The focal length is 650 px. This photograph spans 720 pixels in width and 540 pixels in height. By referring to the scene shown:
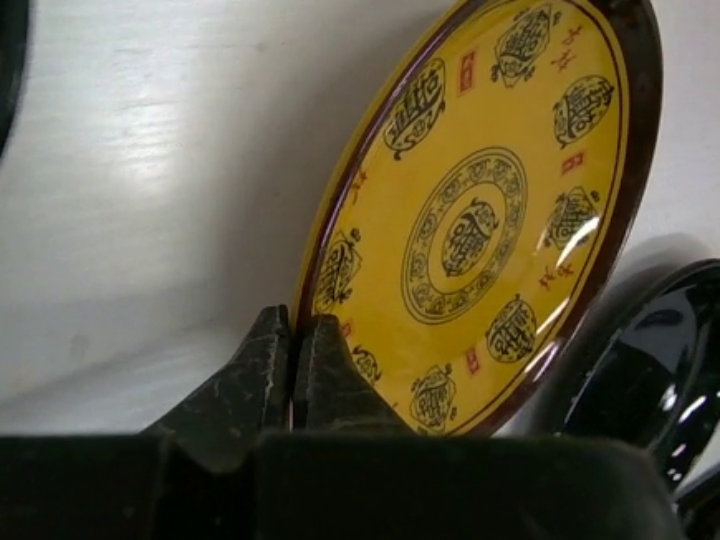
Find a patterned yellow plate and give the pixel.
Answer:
(472, 232)

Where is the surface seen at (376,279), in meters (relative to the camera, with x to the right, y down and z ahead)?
(0.004, 0.002, 0.172)

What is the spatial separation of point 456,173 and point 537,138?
0.105ft

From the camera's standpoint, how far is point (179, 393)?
0.16 meters

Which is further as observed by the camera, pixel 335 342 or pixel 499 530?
pixel 335 342

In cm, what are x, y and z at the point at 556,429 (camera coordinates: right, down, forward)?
(7.8, 6.3, 26.2)

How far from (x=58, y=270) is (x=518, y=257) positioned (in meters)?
0.14

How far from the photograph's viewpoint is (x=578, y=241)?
222 millimetres

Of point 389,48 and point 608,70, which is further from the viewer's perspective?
point 608,70

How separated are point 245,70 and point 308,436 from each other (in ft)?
0.40

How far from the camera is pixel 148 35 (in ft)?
0.41

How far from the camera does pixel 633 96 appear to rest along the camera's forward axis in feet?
0.66

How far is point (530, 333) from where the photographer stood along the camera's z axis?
0.23 meters

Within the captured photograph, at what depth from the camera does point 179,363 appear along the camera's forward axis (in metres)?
0.16

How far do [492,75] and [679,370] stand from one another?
8.65 inches

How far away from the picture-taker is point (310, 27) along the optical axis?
0.481 feet

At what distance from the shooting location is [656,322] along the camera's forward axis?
0.29m

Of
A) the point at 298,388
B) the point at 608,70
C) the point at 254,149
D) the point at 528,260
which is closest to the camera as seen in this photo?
the point at 298,388
